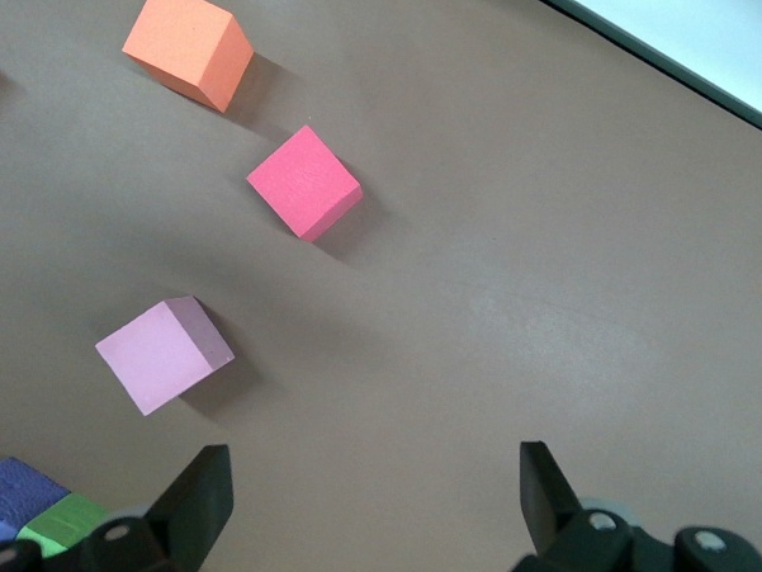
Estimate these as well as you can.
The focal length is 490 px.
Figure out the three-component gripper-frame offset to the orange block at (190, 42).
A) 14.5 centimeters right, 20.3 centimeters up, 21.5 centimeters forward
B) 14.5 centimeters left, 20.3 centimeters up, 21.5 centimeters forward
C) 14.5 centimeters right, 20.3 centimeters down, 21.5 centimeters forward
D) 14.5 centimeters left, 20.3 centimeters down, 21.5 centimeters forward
B) 14.5 centimeters left, 20.3 centimeters up, 21.5 centimeters forward
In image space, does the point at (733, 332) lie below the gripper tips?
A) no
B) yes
A) no
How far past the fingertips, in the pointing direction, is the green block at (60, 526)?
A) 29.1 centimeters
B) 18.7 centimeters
B) 18.7 centimeters
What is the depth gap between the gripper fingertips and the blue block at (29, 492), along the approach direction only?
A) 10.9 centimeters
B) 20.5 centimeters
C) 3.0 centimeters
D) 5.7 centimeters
B) 20.5 centimeters
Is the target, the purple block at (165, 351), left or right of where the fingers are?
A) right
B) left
B) left
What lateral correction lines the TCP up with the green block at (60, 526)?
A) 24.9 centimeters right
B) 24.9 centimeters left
B) 24.9 centimeters left
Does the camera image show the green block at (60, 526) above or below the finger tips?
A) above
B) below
B) below
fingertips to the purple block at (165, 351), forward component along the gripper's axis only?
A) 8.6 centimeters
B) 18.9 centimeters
B) 18.9 centimeters
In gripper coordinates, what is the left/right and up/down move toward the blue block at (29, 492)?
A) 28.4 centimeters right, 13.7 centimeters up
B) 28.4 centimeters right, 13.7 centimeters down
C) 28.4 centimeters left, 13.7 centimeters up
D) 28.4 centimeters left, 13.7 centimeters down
D) 28.4 centimeters left, 13.7 centimeters down
